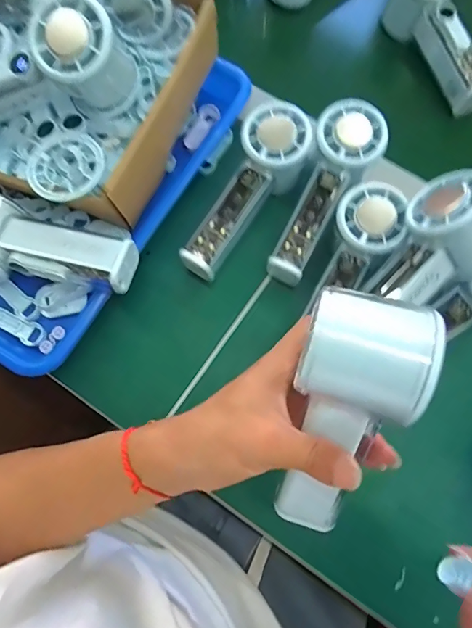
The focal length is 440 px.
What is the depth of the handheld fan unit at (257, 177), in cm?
37.8
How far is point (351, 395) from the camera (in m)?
0.220
